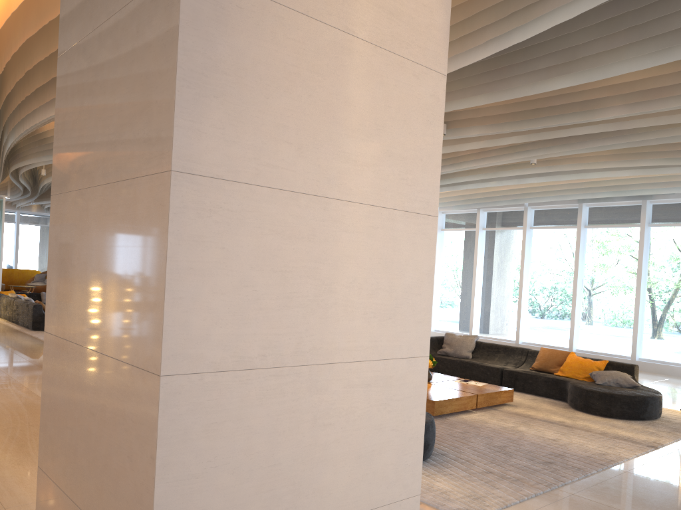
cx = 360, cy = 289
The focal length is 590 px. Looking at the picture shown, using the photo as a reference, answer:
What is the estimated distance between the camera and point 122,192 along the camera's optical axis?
206 centimetres

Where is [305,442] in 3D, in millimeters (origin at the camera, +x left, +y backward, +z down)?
(205, -2188, 571)

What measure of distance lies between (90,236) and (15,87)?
24.9 feet

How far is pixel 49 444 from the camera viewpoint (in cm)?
260

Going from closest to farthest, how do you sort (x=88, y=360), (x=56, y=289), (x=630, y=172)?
(x=88, y=360) < (x=56, y=289) < (x=630, y=172)

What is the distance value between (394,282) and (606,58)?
12.9 feet

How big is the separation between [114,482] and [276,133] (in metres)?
1.33

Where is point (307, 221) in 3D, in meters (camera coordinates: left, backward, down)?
(0.19, -2.14, -0.25)

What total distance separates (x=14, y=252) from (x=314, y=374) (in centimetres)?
2713

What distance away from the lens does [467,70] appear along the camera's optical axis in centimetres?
618

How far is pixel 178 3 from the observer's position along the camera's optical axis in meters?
1.77

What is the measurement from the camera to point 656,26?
4.73 m

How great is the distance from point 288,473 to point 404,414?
2.04 feet

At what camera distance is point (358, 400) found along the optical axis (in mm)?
2358

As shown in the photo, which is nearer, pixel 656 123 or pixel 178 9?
pixel 178 9

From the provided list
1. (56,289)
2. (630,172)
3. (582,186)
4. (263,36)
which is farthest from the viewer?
(582,186)

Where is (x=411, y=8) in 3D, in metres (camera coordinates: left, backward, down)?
(-0.21, -2.44, -1.16)

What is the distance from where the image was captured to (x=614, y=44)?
16.5ft

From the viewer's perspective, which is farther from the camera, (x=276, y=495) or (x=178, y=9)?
(x=276, y=495)

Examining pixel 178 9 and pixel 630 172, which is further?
pixel 630 172

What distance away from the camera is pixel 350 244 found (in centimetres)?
229

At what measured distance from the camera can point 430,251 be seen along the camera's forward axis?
2.61 m

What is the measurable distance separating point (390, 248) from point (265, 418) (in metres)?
0.85
